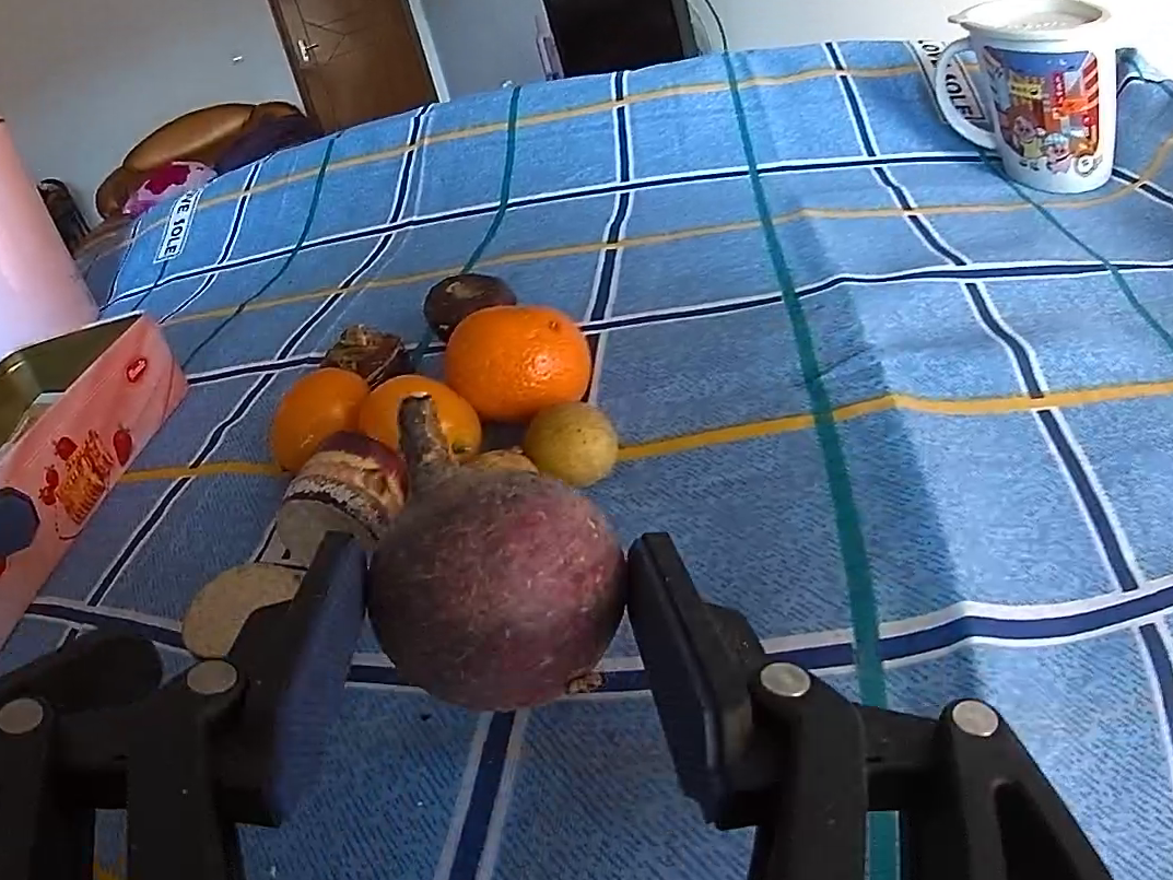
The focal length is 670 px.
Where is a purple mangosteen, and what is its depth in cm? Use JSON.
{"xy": [495, 589], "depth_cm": 10.1}
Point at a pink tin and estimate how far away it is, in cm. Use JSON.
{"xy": [91, 453], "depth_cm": 25.8}
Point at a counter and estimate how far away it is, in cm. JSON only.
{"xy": [976, 496], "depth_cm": 13.7}
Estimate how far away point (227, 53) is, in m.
3.74
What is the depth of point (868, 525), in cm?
14.2
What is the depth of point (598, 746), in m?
0.12
